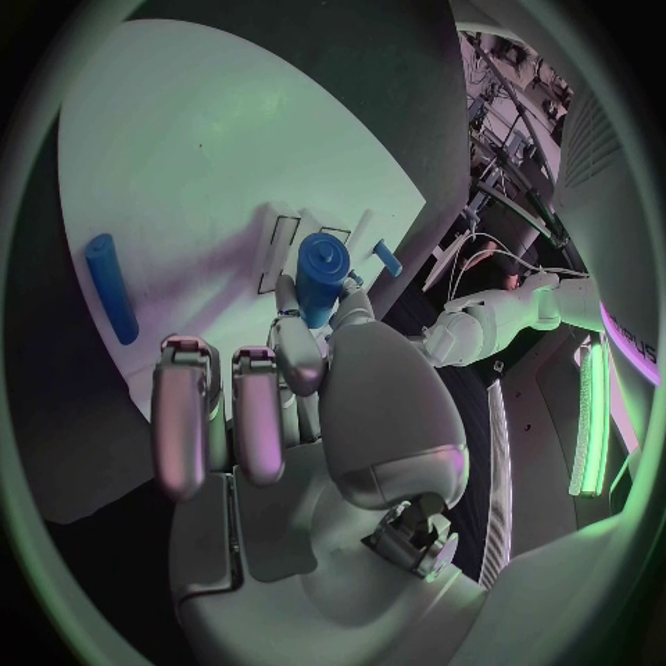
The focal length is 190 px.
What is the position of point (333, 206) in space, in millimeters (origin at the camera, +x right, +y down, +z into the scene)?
(5, -85, 145)

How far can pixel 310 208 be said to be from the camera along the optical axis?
0.427 feet

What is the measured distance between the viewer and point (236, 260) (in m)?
0.12

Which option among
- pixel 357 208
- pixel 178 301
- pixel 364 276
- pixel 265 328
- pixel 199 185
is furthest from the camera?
pixel 364 276

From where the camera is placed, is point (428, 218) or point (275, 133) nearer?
point (275, 133)

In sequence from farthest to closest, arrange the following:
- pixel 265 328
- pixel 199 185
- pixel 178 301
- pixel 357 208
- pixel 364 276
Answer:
1. pixel 364 276
2. pixel 265 328
3. pixel 357 208
4. pixel 178 301
5. pixel 199 185

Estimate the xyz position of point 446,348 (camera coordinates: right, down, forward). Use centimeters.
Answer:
(21.3, 2.5, 29.6)

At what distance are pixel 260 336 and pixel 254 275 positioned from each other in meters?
0.08

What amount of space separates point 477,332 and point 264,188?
391mm

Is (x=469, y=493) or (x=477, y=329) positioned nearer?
(x=477, y=329)

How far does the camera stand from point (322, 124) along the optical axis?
8.7 centimetres

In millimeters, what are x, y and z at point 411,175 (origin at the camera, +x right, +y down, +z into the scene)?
(104, -156, 188)

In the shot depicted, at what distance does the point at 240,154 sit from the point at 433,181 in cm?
29.6

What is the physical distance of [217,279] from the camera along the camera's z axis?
11.4 cm

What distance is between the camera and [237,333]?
172 millimetres

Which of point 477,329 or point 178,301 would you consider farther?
point 477,329

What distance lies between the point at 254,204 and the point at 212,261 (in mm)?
39

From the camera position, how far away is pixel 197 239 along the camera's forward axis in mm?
85

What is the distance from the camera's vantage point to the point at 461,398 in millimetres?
1626

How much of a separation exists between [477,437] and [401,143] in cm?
227.9

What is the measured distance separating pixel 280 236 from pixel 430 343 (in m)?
0.31

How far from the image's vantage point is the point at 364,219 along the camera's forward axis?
0.18 m

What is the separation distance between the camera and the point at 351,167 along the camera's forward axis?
0.413ft
